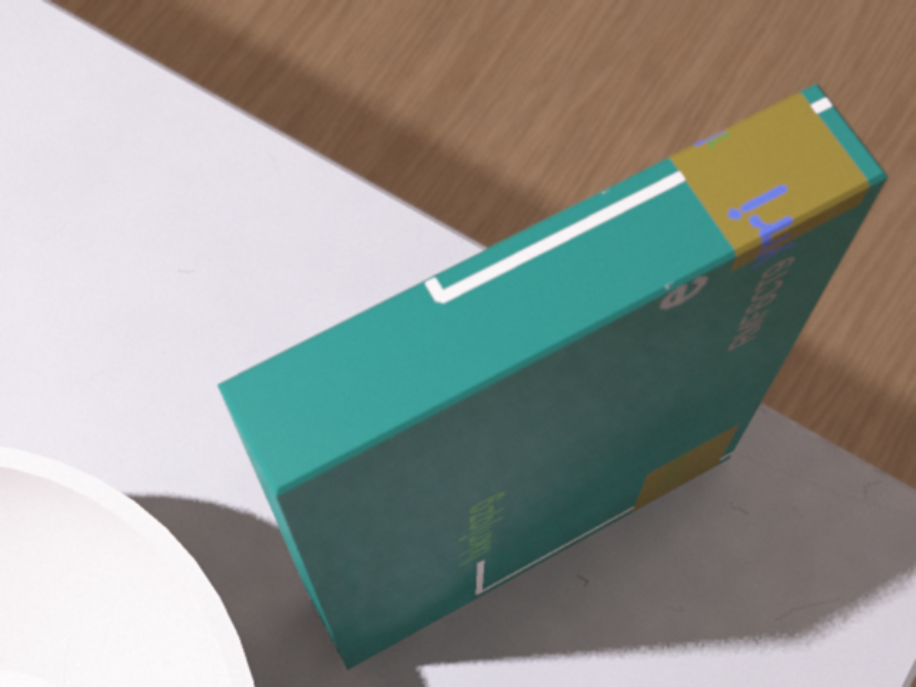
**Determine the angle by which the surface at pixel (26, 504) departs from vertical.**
22°

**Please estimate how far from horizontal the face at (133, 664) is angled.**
44°

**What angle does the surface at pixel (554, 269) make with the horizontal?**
0°

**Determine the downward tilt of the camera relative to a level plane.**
67°

